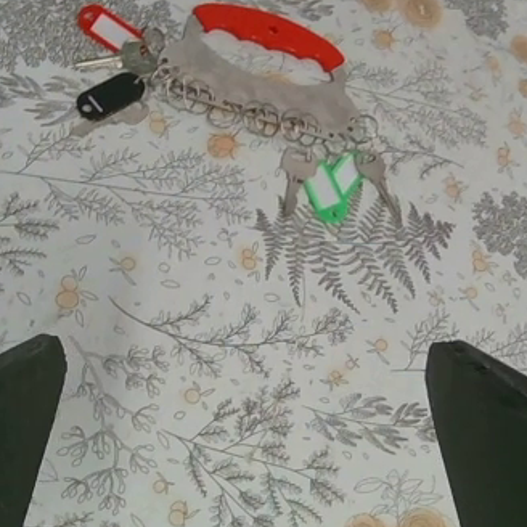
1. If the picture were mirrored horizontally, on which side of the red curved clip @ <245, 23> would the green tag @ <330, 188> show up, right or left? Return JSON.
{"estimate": "left"}
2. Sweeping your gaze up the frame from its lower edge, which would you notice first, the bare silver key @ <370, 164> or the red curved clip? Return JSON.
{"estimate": "the bare silver key"}
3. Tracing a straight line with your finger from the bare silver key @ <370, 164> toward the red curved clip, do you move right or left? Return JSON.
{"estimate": "left"}
